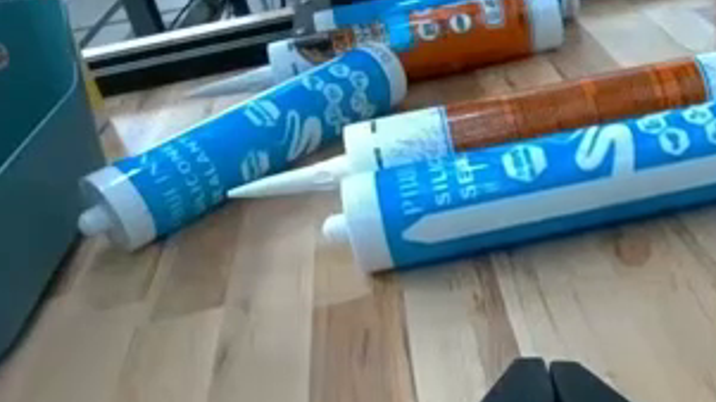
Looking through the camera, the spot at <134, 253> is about 465 millimetres away.
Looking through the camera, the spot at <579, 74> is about 543 millimetres away.
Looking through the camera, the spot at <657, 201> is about 347 millimetres away.
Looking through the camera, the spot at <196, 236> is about 466 millimetres away.
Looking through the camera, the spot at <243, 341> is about 363 millimetres away.
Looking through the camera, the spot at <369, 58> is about 536 millimetres away.
